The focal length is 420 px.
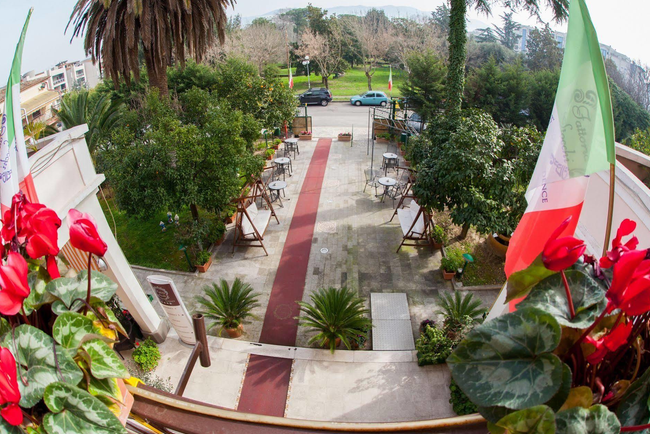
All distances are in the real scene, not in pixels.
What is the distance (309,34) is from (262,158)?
31637 millimetres

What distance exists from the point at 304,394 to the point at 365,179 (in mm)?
10231

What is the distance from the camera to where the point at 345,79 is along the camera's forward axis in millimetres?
43718

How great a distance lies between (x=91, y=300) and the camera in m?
1.57

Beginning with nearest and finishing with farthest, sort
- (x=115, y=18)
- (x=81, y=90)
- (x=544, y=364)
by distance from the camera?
(x=544, y=364)
(x=115, y=18)
(x=81, y=90)

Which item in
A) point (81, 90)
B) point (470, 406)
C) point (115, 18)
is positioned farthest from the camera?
point (81, 90)

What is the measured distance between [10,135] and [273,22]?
54429 millimetres

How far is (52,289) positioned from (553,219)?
3031mm

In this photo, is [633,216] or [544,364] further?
[633,216]

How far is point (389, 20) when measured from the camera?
2041 inches

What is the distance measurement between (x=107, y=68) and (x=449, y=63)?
11.3 metres

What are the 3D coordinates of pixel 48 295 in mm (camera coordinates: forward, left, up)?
(1497, 983, -278)

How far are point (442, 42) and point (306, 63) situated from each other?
19281 mm

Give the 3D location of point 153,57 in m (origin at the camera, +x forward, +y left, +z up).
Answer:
(13.40, 5.44, 5.02)

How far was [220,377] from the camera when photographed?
8119 mm

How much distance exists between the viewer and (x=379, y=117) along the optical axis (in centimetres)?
2242

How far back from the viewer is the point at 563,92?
301 centimetres

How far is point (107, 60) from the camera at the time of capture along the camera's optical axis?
1265cm

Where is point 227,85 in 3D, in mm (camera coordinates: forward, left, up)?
(16576, 3824, 5130)

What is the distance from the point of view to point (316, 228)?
43.3 feet

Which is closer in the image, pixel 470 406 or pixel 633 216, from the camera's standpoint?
pixel 633 216

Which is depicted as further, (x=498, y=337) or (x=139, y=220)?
(x=139, y=220)

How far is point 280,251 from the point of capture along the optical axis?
39.4 ft
